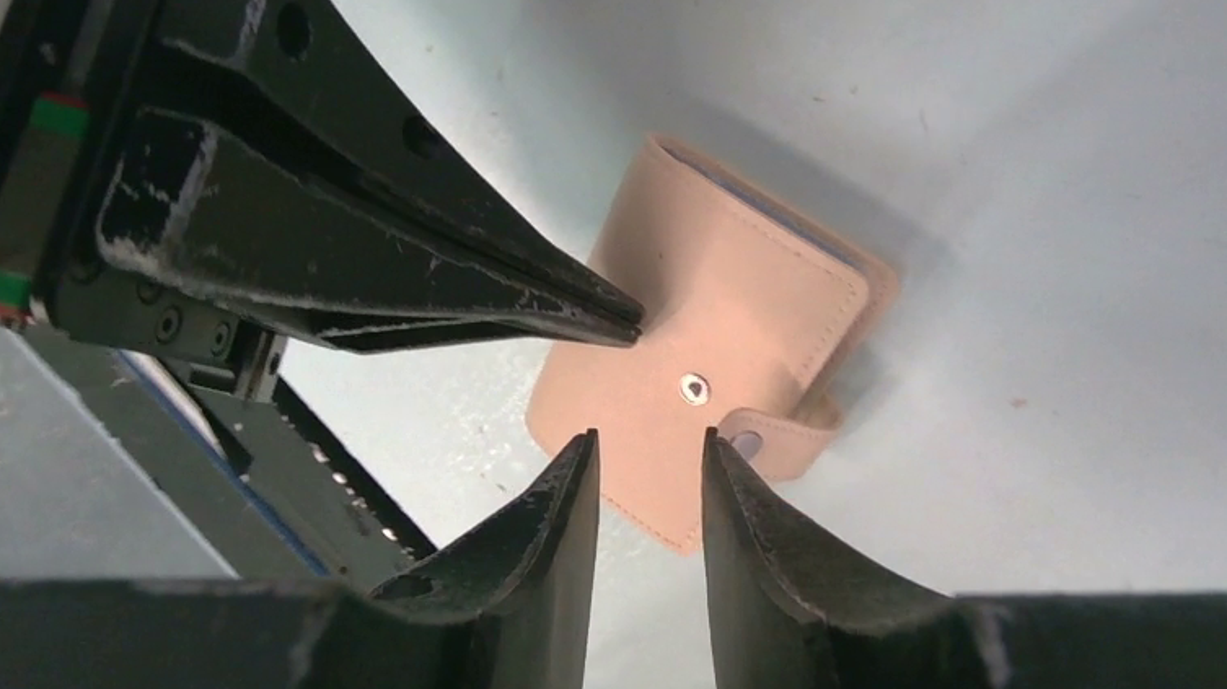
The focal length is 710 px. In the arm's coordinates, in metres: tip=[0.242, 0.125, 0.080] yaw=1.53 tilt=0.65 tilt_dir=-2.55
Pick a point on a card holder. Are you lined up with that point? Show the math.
Card holder: at (763, 294)
Spot straight below the gripper: (720, 371)
Offset right in the picture ≈ 0.011 m
Offset up in the picture ≈ 0.023 m
Picture right, in the arm's axes = (cos(yaw), sin(yaw)) = (cos(1.53), sin(1.53)) = (0.041, 0.999)
Picture up, in the arm's axes = (-sin(yaw), cos(yaw)) = (-0.999, 0.041)
Move = offset right × picture right + offset up × picture up = 0.011 × (0.041, 0.999) + 0.023 × (-0.999, 0.041) = (-0.023, 0.012) m
New position = tip + move = (0.242, 0.125) + (-0.023, 0.012) = (0.219, 0.137) m
Length of the move = √((-0.023)² + 0.012²) = 0.026 m
Lined up (within 0.02 m)? 0.026 ≥ 0.02, so no
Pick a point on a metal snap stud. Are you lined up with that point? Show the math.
Metal snap stud: at (694, 391)
Spot straight below the gripper: (720, 371)
Offset right in the picture ≈ -0.007 m
Offset up in the picture ≈ -0.006 m
Picture right, in the arm's axes = (cos(yaw), sin(yaw)) = (cos(1.53), sin(1.53)) = (0.041, 0.999)
Picture up, in the arm's axes = (-sin(yaw), cos(yaw)) = (-0.999, 0.041)
Move = offset right × picture right + offset up × picture up = -0.007 × (0.041, 0.999) + (-0.006) × (-0.999, 0.041) = (0.006, -0.007) m
New position = tip + move = (0.242, 0.125) + (0.006, -0.007) = (0.248, 0.118) m
Length of the move = √(0.006² + (-0.007)²) = 0.009 m
Lined up (within 0.02 m)? 0.009 < 0.02, so yes
